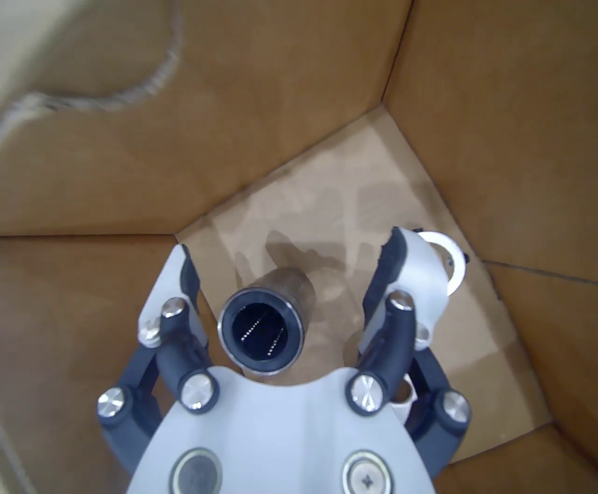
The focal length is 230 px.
Q: Can you tell me which is farther away, point (288,110) or point (152,248)?
A: point (152,248)
Q: Please give distance of point (335,154) from point (249,279). A rough figure will do.
A: roughly 5 inches
Q: In terms of distance from the camera, by what margin does point (335,154) exceed point (437,39)? A rough figure will do.
A: roughly 3 inches
Q: camera to point (249,279) distance pls
A rough figure will do.
A: roughly 8 inches
Q: Would you say point (389,110) is behind point (113,217), depth-wise, from the camera's view?
A: yes
Q: How far are point (113,217) and point (389,110) from each other? A rough figure will do.
A: roughly 8 inches
